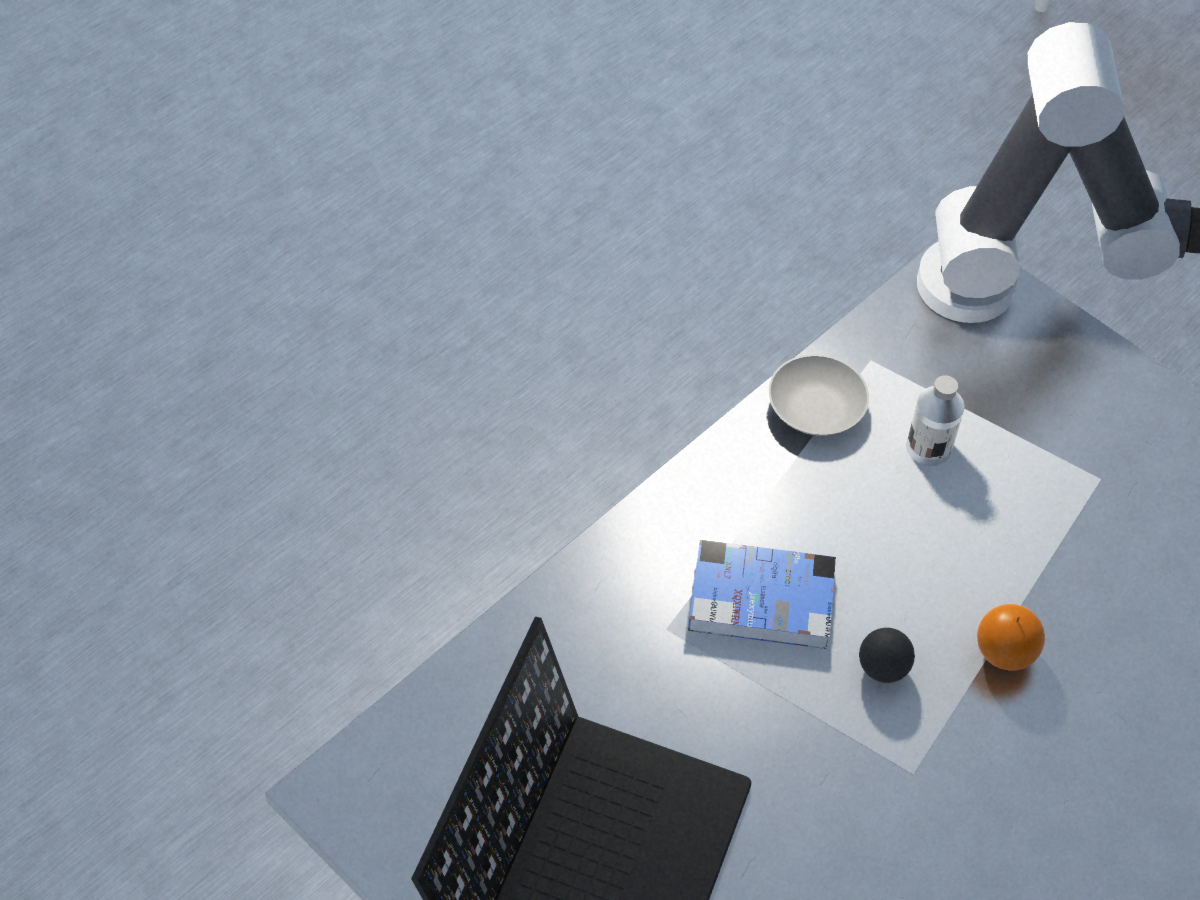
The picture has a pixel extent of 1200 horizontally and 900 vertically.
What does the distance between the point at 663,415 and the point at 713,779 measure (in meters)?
1.224

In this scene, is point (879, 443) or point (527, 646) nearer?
point (527, 646)

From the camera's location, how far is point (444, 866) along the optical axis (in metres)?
1.997

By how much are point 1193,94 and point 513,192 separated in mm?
1412

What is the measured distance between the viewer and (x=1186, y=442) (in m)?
2.557

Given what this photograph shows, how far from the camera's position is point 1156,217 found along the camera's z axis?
2.612 m

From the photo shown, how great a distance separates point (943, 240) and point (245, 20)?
1896 mm

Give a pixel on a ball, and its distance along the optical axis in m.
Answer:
(886,655), 2.281 m

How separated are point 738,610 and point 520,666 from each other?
14.35 inches

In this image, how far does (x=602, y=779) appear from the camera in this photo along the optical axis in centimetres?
223.1

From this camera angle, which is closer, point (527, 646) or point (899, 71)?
point (527, 646)

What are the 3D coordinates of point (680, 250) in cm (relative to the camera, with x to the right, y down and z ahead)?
(15.2, -37.7, 360.4)

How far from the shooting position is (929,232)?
11.964 feet

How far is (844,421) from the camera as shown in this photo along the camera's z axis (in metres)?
2.551

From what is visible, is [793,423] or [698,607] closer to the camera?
[698,607]

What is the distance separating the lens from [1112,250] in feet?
8.638

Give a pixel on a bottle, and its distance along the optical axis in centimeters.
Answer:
(935, 422), 244.8 centimeters

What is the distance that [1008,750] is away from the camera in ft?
7.483

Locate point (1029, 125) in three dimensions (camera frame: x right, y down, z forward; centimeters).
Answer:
(54.7, -41.3, 242.4)
